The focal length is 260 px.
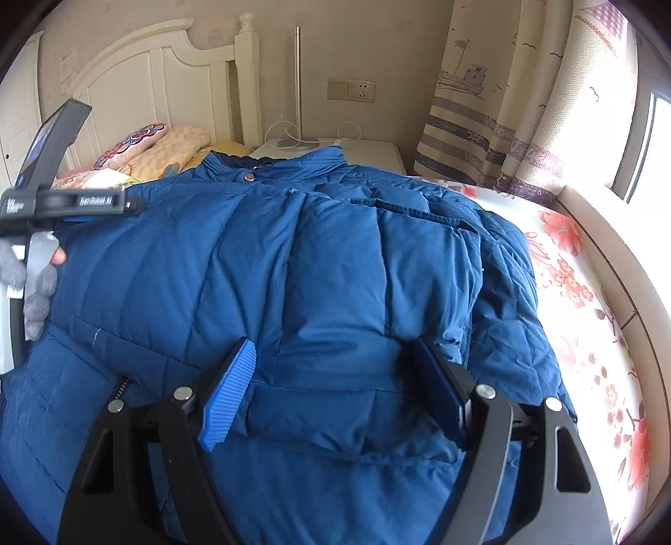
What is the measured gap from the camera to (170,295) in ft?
0.38

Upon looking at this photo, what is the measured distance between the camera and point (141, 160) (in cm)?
63.1

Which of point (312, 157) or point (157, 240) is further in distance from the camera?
point (312, 157)

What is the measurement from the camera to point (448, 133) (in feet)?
1.86

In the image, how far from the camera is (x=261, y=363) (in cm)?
10.5

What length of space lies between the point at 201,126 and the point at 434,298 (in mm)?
1144

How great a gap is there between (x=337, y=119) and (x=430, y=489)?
1.02 metres

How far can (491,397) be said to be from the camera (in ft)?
0.21

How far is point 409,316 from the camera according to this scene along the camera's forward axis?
11.0 cm

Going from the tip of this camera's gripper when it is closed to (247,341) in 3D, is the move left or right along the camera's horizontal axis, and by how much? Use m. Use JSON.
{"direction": "left", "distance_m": 0.036}

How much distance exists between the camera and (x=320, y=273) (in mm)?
118

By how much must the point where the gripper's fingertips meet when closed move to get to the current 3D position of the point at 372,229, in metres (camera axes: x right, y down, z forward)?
(0.019, -0.061, 0.005)

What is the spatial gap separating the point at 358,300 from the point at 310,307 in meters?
0.02

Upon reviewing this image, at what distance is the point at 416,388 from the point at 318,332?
4.8cm

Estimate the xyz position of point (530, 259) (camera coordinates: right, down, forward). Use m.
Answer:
(0.157, -0.013, 0.164)

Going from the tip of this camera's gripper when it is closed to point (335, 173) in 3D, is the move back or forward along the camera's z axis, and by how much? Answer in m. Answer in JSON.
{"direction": "forward", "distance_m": 0.138}

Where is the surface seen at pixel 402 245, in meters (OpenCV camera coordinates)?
(0.035, -0.015, 0.128)

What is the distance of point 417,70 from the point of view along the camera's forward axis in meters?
0.67

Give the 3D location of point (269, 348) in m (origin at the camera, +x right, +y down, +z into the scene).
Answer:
(-0.028, 0.031, 0.106)

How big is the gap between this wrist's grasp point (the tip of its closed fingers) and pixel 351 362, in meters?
0.03

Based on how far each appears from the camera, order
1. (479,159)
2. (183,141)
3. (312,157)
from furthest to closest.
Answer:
(183,141), (479,159), (312,157)

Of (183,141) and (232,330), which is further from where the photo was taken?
(183,141)

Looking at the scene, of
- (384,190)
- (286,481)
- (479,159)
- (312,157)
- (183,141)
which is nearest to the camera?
(286,481)

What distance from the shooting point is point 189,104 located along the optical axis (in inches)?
30.47

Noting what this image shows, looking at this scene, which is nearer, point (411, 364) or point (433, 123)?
point (411, 364)

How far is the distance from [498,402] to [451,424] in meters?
0.02

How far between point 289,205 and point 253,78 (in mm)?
922
